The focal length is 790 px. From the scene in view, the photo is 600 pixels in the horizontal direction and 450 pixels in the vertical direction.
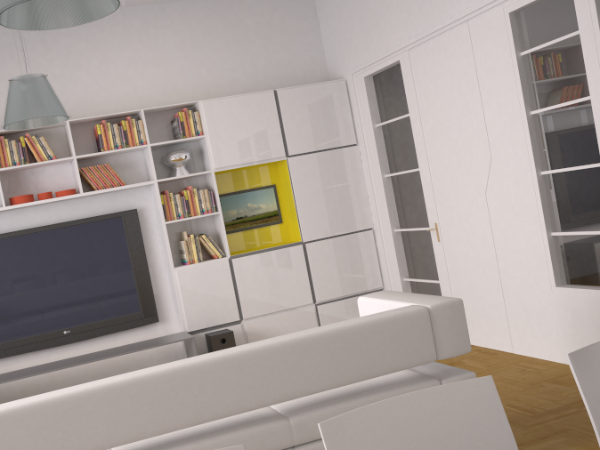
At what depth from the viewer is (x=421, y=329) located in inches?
143

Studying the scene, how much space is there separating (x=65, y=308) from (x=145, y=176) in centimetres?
142

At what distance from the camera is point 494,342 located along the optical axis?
621 cm

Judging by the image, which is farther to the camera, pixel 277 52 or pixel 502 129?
pixel 277 52

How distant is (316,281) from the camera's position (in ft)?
24.8

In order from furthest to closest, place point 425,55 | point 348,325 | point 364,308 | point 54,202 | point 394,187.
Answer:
point 394,187, point 54,202, point 425,55, point 364,308, point 348,325

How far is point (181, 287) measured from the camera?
23.3ft

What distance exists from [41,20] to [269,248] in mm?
4656

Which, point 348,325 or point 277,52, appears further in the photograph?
point 277,52

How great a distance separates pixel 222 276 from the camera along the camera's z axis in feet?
23.7

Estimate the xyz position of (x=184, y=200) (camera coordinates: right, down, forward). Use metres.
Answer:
(-1.05, -0.22, 7.17)

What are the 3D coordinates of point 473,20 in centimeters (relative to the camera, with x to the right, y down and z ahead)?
(121, -144, 571)

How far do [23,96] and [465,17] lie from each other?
3.11 metres

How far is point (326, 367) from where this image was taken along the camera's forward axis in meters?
3.46

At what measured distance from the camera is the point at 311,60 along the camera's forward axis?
802 cm

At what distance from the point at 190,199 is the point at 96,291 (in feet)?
3.91

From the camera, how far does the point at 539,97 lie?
5.29 m

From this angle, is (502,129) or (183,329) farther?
(183,329)

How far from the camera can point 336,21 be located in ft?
25.2

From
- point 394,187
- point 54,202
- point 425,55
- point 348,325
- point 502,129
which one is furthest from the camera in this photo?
point 394,187

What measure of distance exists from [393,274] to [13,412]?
4.98 meters

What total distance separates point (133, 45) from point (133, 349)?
2.88 m

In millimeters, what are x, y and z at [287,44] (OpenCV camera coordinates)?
(-125, -1806, 7937)
